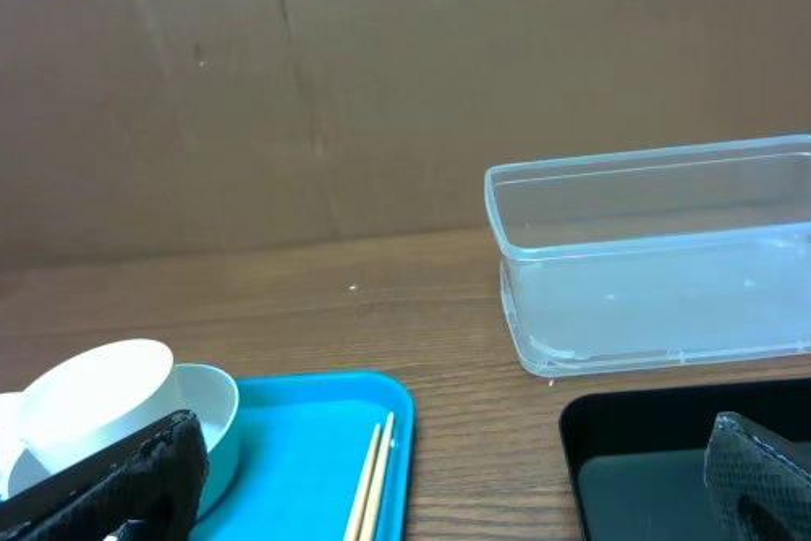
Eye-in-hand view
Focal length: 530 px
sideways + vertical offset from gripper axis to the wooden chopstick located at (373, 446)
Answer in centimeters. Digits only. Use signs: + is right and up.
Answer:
(-5.2, -18.3)
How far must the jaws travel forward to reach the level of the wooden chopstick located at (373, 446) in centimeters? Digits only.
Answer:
17.9
